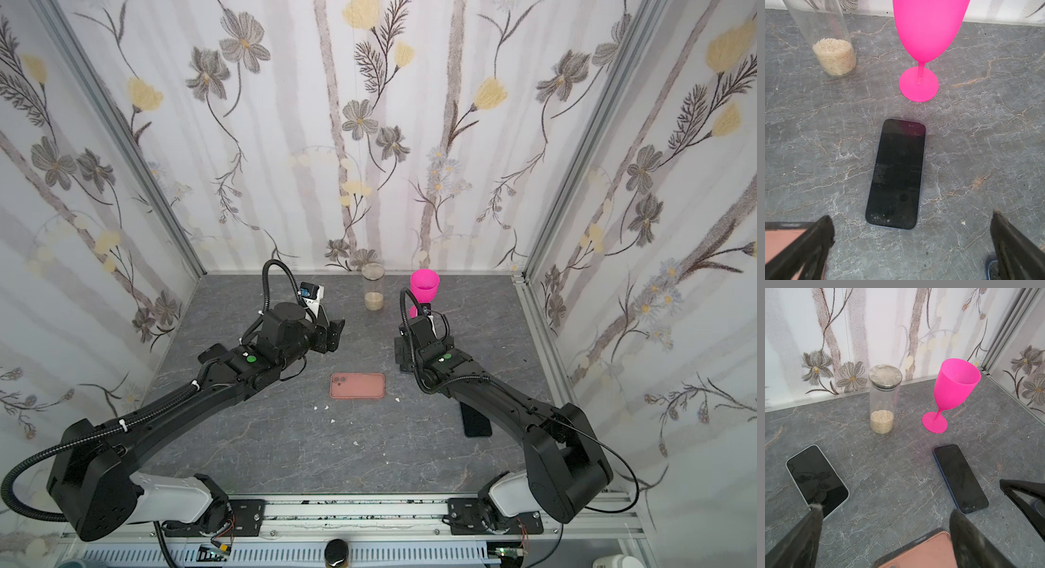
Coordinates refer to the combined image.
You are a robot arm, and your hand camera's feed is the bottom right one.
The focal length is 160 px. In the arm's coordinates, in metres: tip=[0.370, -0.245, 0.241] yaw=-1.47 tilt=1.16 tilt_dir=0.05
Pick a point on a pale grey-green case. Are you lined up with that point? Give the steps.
Pale grey-green case: at (817, 479)
Going straight down, the gripper lands at: (871, 547)
Offset right in the image ≈ -0.118 m
Offset up in the image ≈ 0.108 m
Image right, in the arm's axes = (cos(yaw), sin(yaw)) = (cos(-1.47), sin(-1.47)) = (0.101, -0.995)
Image up, in the arm's axes = (-sin(yaw), cos(yaw)) = (0.995, 0.101)
Move = offset right × image right + offset up × image up = -0.118 × (0.101, -0.995) + 0.108 × (0.995, 0.101) = (0.096, 0.128) m
Target = tip + move = (0.370, -0.245) + (0.096, 0.128) = (0.466, -0.117) m
Distance to move = √(0.096² + 0.128²) = 0.160 m
Lined up (within 0.02 m)? 0.160 ≥ 0.02, so no
